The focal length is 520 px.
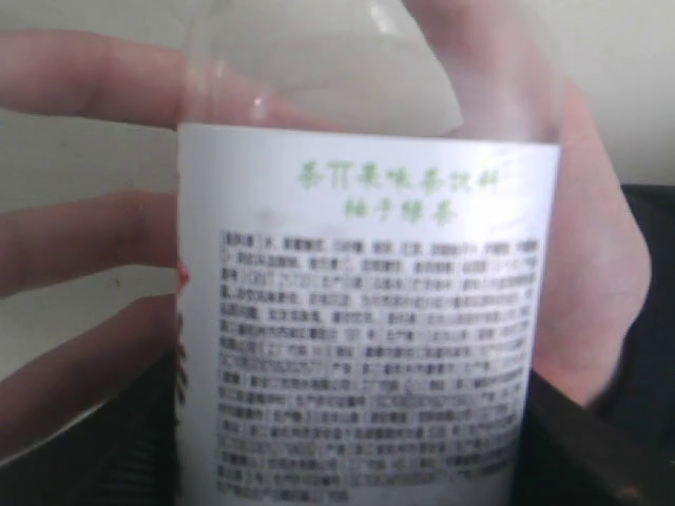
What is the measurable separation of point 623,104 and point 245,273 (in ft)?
0.612

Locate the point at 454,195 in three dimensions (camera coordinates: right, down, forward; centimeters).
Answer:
(1.5, -0.5, 6.6)

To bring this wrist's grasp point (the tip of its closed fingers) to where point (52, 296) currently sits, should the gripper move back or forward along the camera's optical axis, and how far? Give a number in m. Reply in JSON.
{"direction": "forward", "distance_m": 0.081}

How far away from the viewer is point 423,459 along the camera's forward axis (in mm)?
67

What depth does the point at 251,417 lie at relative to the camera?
6.7 centimetres

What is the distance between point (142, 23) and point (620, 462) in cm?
18.5

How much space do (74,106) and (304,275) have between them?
67mm

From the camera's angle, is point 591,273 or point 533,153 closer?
point 533,153

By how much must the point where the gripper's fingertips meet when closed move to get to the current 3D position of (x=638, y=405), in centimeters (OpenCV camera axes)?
(7.4, 0.9, 1.1)

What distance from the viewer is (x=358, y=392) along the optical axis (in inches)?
2.58

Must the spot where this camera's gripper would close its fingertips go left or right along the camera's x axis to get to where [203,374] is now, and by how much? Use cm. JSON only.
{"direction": "left", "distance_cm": 2.0}

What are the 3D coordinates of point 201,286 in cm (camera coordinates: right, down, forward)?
(-1.8, 0.7, 7.0)

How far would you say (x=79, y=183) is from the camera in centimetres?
19.3

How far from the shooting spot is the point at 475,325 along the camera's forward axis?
0.069m

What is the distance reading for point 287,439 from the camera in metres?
0.065

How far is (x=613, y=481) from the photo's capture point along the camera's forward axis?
0.062 meters

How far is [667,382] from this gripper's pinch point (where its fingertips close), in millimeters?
81

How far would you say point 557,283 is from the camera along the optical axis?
4.34 inches

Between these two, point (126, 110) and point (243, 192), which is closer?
point (243, 192)

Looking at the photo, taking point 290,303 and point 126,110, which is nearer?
point 290,303

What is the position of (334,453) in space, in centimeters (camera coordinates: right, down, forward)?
(0.0, 2.8, 6.5)

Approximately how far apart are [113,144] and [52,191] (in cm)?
2.9

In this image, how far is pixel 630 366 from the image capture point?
13.0 cm

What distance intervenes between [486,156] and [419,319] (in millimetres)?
23
